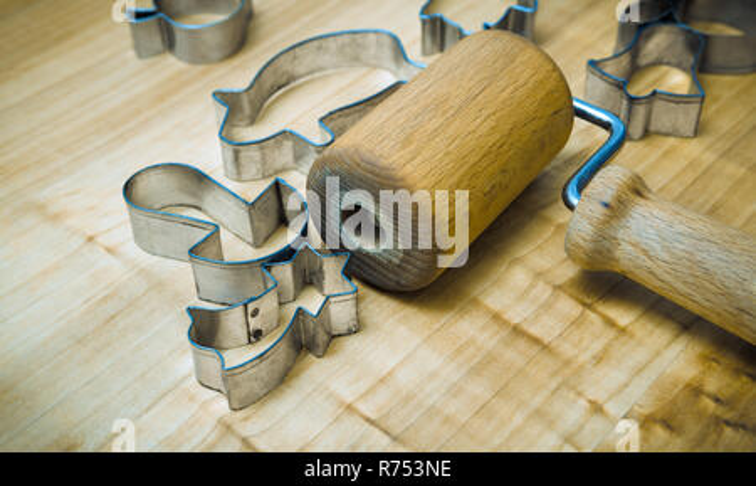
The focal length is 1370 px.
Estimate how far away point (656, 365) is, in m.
0.424
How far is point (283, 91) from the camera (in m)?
0.533
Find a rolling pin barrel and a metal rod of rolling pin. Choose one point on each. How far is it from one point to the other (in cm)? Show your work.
Rolling pin barrel: at (446, 152), depth ≈ 42.4 cm
Metal rod of rolling pin: at (598, 155), depth ≈ 45.2 cm
Offset across the image ≈ 5.2 cm
Depth offset = 45.2 − 42.4 = 2.8 cm
Total distance = √(offset across the image² + depth offset²) = √(5.2² + 2.8²) = 5.9 cm
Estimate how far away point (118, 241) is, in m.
0.467
